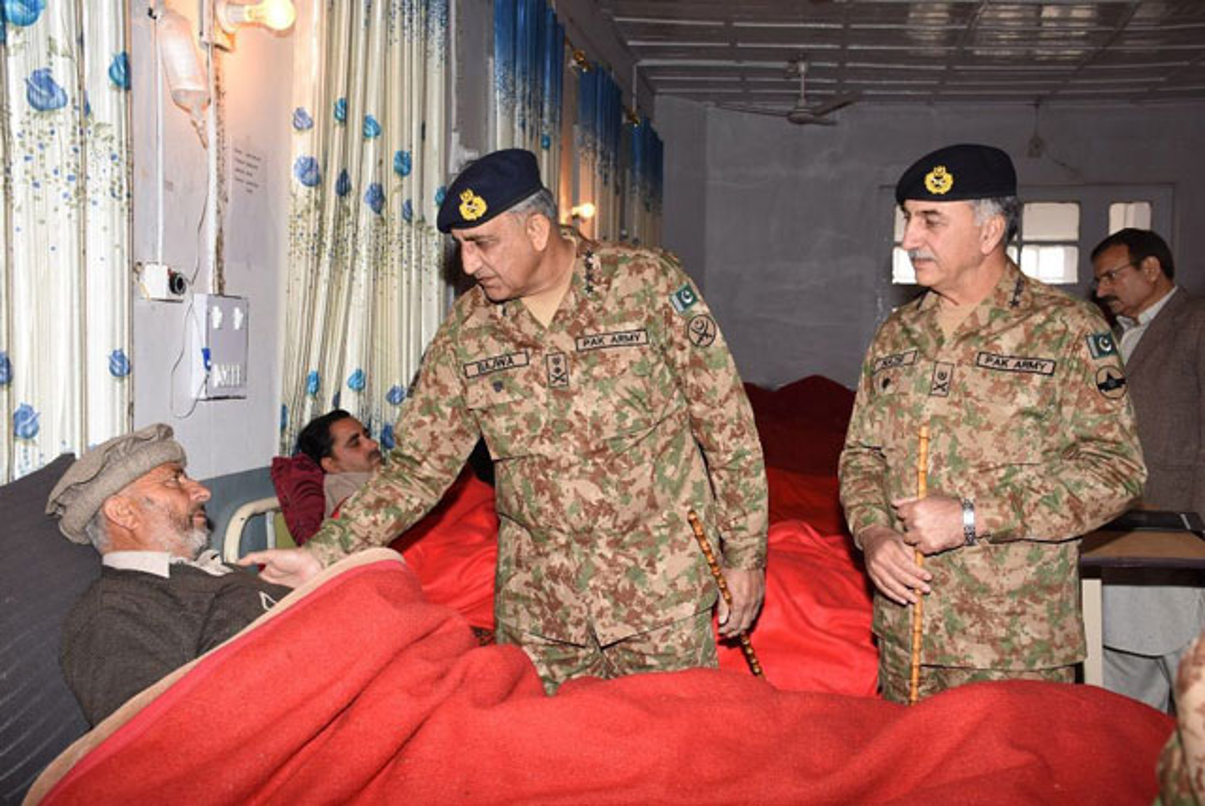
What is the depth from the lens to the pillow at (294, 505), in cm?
308.8
